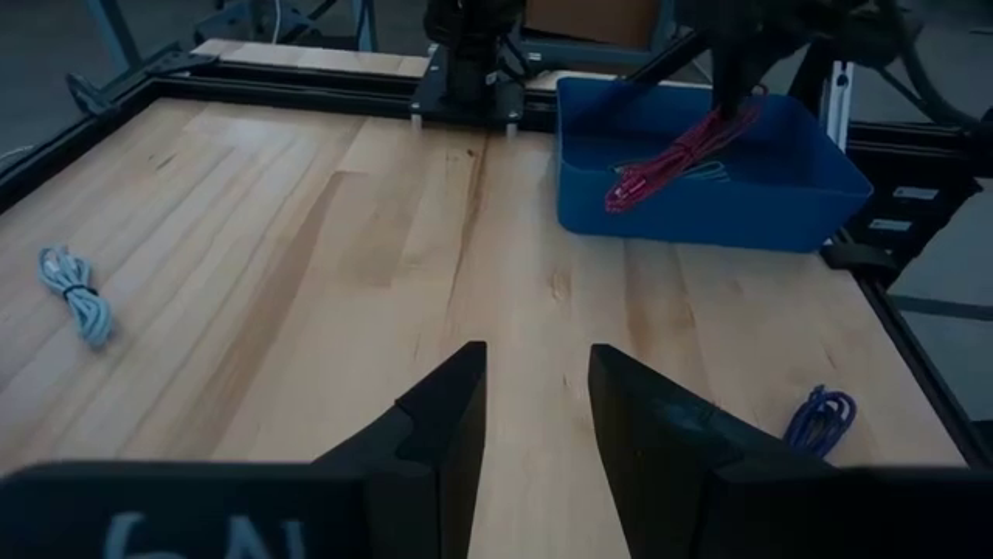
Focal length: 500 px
- On which side, left or right, of the fingers is the blue bin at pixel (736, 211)? Answer in JSON.
- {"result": "right"}
- Along the approach direction, how far is the blue bin past the fingertips? I need it in cm. Answer in JSON.
- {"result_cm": 31.4}
